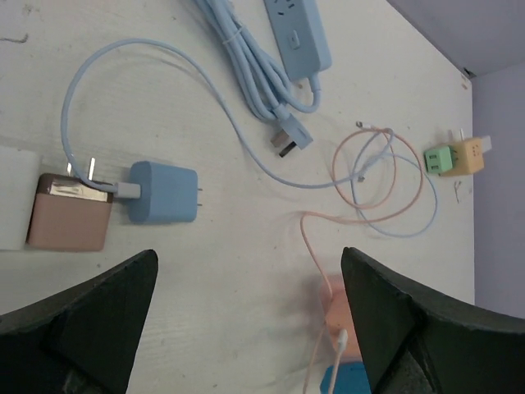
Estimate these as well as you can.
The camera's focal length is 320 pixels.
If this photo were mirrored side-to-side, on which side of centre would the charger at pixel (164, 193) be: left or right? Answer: right
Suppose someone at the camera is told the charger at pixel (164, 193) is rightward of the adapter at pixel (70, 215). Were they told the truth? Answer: yes
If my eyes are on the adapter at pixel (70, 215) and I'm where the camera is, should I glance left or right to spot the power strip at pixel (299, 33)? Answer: right
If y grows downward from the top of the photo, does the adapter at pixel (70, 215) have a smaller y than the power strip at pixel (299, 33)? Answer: no
